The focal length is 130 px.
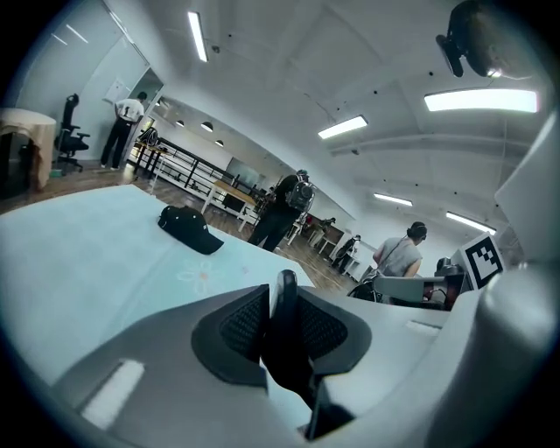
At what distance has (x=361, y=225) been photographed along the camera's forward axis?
5005mm

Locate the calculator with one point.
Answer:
(284, 337)

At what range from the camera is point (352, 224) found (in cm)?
539.7

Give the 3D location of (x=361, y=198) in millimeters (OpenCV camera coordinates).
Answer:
(3542, -1022, 5082)

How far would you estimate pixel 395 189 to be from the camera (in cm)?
337.1

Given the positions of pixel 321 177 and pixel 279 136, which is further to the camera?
pixel 321 177

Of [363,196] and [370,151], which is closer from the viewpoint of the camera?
[370,151]

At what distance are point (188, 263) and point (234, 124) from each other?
3.964m

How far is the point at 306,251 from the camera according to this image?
4723mm

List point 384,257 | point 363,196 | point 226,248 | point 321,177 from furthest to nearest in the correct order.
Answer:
point 363,196, point 321,177, point 384,257, point 226,248

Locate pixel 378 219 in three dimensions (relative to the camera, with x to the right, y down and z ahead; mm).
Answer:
(3887, -109, 4467)

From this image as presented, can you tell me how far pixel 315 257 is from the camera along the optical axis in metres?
4.610

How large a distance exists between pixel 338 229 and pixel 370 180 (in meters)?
2.624

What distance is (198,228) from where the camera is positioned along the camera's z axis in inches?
19.15

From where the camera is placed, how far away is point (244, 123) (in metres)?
3.104

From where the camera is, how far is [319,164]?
162.51 inches

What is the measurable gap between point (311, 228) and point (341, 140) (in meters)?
4.006

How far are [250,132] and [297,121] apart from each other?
1.481 metres
